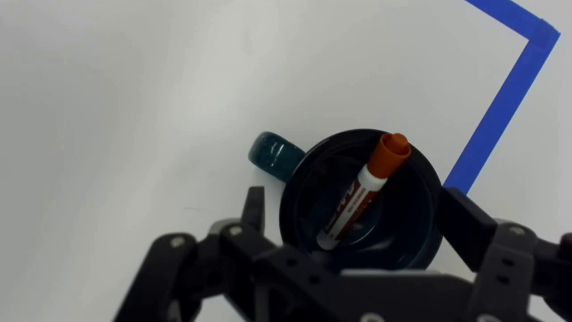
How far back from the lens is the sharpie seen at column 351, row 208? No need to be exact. 8 inches
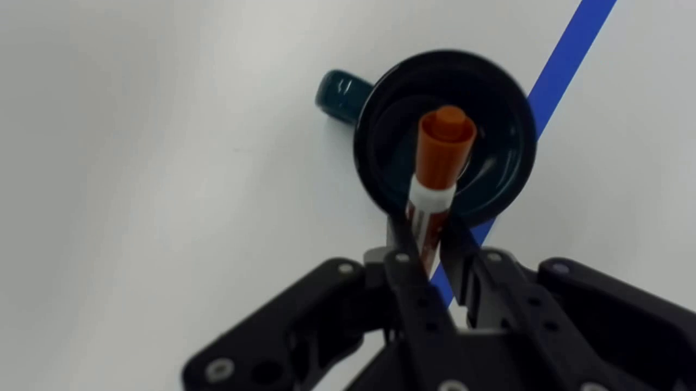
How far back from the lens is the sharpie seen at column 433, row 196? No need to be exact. 6 inches
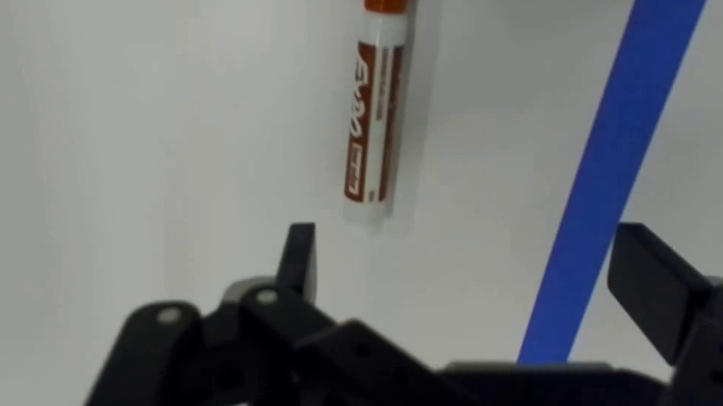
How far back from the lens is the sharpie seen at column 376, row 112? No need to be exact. 8 inches
